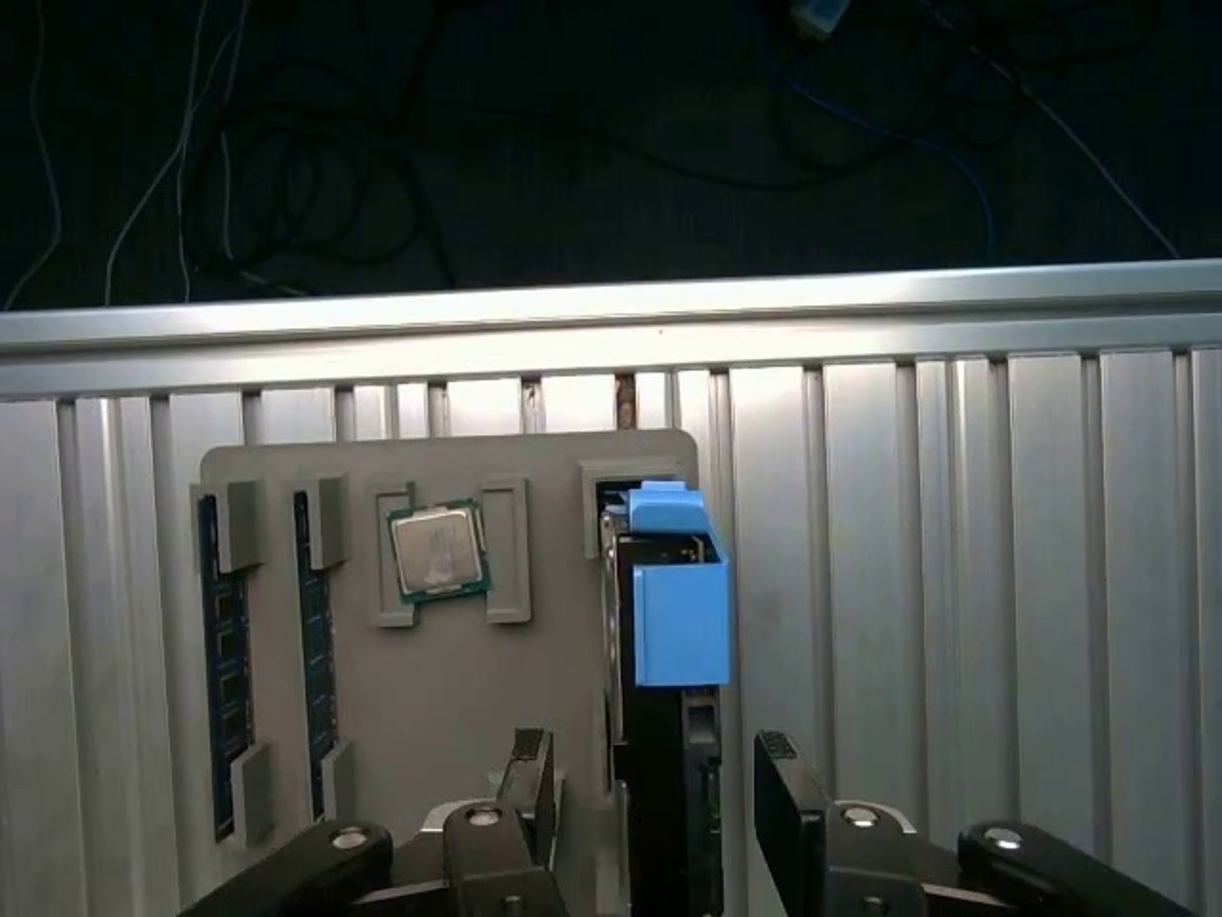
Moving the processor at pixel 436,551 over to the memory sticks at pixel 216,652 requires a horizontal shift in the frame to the left.
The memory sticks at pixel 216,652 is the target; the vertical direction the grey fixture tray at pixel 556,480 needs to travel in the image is down.
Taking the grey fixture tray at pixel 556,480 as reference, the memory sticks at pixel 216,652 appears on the left side in the photo.
